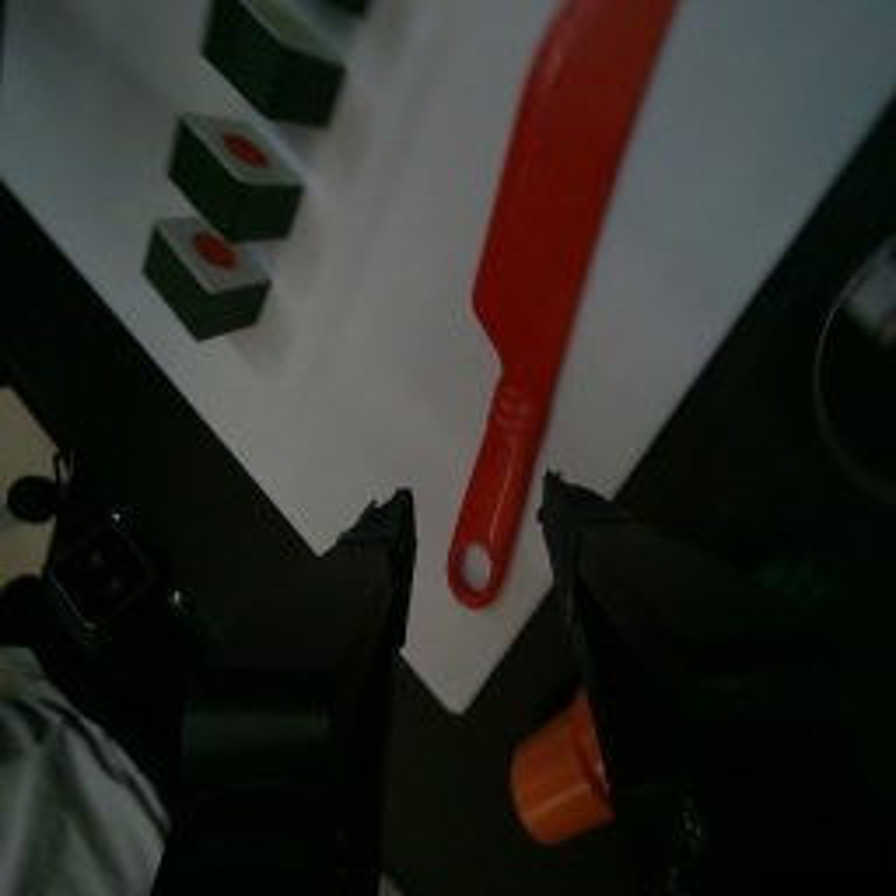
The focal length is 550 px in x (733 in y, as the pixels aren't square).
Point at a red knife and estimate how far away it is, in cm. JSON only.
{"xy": [589, 75], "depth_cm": 17.9}
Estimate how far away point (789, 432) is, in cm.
17.6
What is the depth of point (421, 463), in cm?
23.9
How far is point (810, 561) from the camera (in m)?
0.168
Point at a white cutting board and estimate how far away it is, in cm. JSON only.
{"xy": [369, 372], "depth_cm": 24.1}
